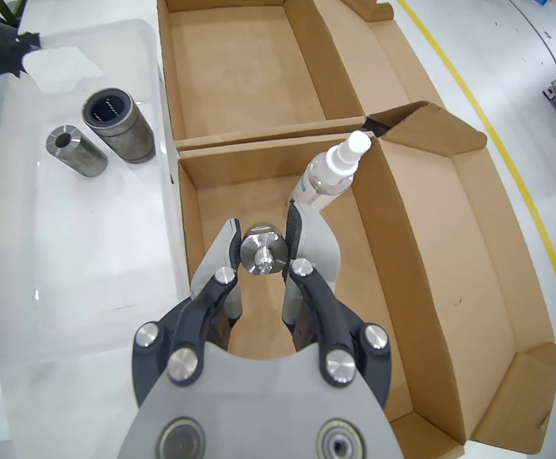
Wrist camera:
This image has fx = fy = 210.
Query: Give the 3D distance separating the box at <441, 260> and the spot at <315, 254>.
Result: 20.3 cm
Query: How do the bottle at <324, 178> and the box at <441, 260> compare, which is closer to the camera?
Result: The bottle
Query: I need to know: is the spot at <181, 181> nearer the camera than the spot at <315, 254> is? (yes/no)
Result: No
